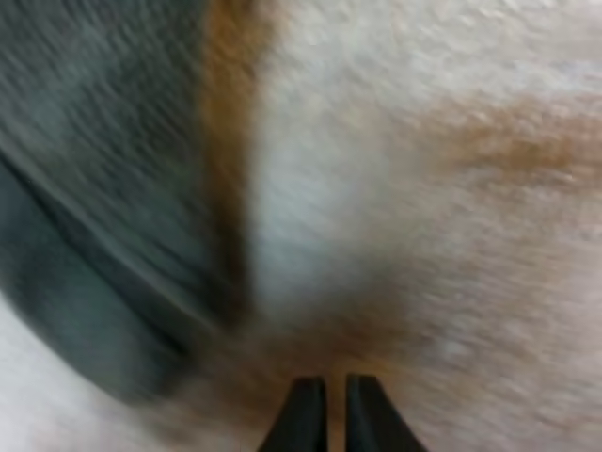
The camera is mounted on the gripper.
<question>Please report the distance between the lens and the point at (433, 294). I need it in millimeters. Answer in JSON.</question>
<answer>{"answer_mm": 131}</answer>
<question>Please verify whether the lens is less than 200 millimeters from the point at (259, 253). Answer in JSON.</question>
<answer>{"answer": true}</answer>
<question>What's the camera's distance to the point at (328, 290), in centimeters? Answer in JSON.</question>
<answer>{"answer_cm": 13.2}</answer>
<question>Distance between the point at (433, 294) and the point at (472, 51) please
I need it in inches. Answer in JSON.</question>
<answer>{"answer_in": 2.1}</answer>
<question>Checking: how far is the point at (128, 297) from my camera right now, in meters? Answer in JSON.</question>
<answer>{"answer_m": 0.144}</answer>
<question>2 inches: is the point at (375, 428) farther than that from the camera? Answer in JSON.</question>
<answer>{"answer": true}</answer>
